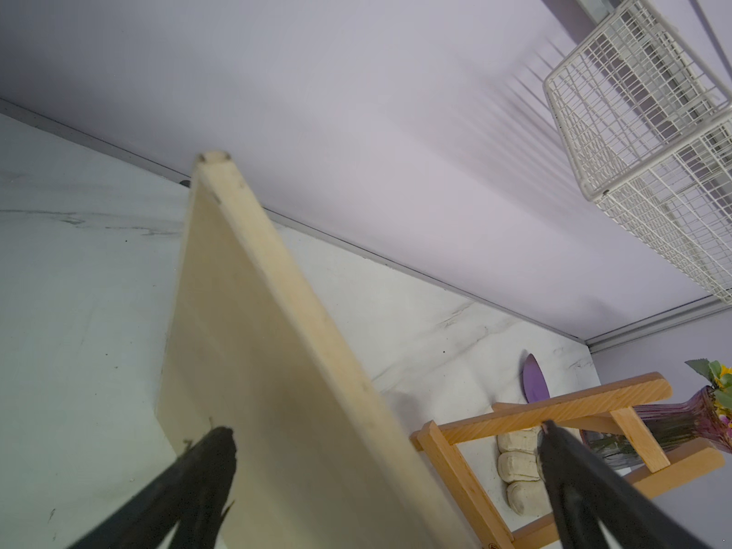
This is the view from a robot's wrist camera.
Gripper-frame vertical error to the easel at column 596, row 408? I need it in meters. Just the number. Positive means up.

-0.167

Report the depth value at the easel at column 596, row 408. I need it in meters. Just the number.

0.309

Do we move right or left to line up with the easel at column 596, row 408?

right

